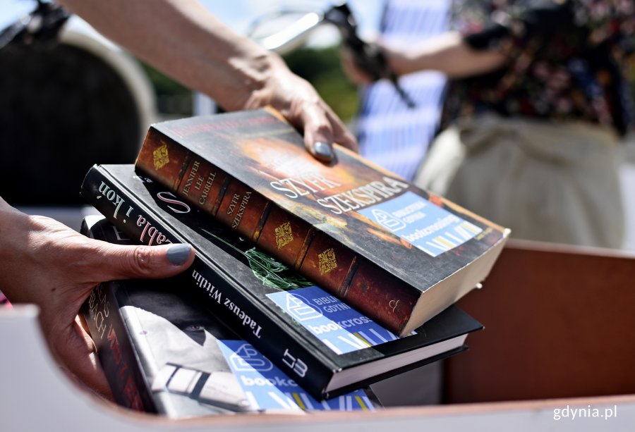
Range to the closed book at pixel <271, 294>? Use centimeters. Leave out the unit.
49.0
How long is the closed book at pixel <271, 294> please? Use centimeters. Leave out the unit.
21.1
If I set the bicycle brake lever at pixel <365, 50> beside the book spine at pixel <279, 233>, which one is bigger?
book spine
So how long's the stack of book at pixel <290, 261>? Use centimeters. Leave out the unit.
24.3
